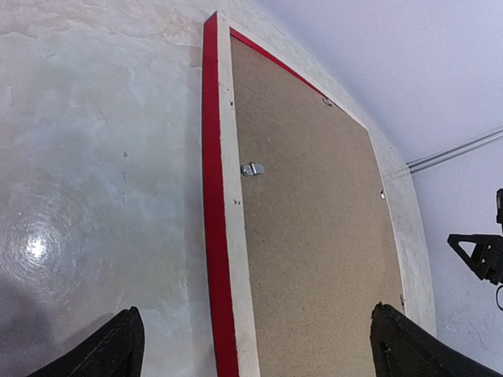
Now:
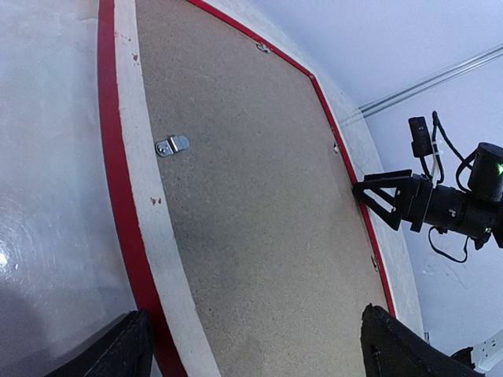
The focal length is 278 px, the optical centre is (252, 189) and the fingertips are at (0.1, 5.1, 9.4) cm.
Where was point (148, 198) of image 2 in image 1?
[232, 199]
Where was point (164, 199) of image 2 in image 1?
[242, 202]
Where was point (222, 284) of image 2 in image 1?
[271, 270]
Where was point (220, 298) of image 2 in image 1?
[268, 280]
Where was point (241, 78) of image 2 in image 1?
[307, 127]
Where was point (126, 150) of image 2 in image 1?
[222, 166]
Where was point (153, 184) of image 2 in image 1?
[236, 191]
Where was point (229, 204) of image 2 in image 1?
[286, 218]
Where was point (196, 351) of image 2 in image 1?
[244, 305]
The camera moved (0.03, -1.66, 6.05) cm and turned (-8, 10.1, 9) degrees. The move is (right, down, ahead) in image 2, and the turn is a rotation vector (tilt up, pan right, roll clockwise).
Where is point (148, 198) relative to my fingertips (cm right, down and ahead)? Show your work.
Match in image 1: (232, 199)
Lens distortion: too large to triangulate
Estimated depth ~ 11.3 cm
Right of the camera ~ -4.4 cm
Down from the camera ~ 0.4 cm
Offset = (right, down, depth) - fingertips = (-4.4, 0.4, 11.3) - (0.1, 5.1, 9.4) = (-4.5, -4.7, 1.9) cm
Would closing now pinch that exact spot? no
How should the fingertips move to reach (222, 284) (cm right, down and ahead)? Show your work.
Match in image 1: (271, 270)
Lens distortion: small
Without the rotation = (271, 270) rotated by (8, -10.1, -9) degrees = (231, 229)
Disparity in y = 229 - 284 = -55 px
Pixels from centre = 229 - 189 = 40 px
Depth = (focal length * move down - pixels from centre * move ahead) / disparity = (278 * (-1.66) - 40 * 6.05) / (-55) = (-461.48 - 242) / (-55) = -703.48 / (-55) = 12.8 cm
Right of the camera ~ -1.4 cm
Down from the camera ~ 4.6 cm
Offset = (right, down, depth) - fingertips = (-1.4, 4.6, 12.8) - (0.1, 5.1, 9.4) = (-1.5, -0.5, 3.4) cm
Would closing now pinch that exact spot? no
